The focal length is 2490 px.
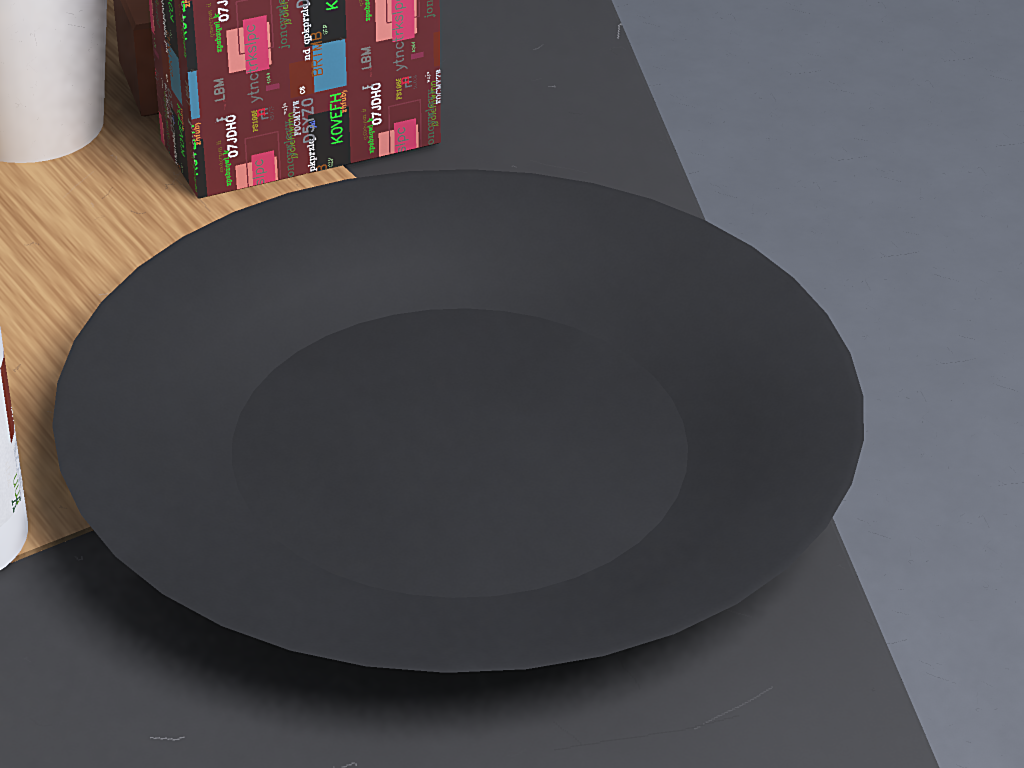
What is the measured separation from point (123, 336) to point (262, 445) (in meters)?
0.06

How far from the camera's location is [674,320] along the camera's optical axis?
0.80 m

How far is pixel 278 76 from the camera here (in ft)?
2.82

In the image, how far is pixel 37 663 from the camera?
27.32 inches

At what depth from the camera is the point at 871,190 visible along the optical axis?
2530mm

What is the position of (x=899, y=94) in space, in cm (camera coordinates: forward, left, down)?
(267.8, -41.6, -31.1)

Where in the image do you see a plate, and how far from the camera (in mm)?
(458, 420), 772 mm

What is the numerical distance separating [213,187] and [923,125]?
6.060ft

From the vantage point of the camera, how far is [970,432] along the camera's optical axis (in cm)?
222.2

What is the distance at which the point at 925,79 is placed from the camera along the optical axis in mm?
2704

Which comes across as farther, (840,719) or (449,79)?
(449,79)

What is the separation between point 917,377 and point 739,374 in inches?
60.41

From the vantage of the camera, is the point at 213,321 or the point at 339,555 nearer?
the point at 339,555

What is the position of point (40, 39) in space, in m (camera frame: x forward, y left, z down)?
(0.858, 0.162, -0.119)

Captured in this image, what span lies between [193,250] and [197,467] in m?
0.09

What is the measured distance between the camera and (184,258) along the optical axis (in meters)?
0.81

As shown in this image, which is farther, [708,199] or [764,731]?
[708,199]

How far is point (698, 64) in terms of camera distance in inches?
107.23
